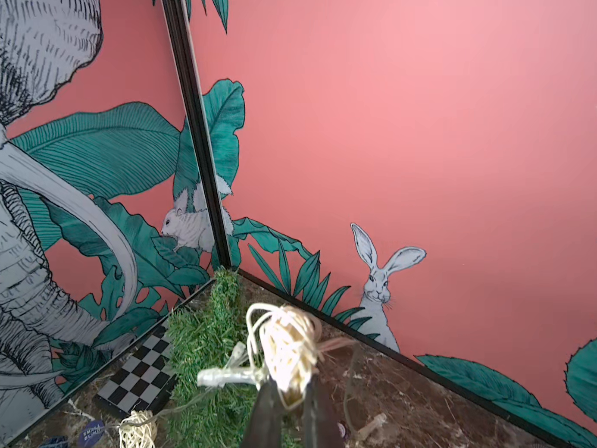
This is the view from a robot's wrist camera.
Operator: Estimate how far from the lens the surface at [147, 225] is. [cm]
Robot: 75.1 cm.
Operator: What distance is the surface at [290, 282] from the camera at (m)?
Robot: 0.883 m.
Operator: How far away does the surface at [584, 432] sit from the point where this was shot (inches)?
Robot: 22.1 in.
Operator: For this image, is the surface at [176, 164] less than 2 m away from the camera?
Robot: Yes.
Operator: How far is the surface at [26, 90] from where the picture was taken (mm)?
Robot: 488 mm.
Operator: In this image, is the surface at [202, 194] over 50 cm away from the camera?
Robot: Yes.
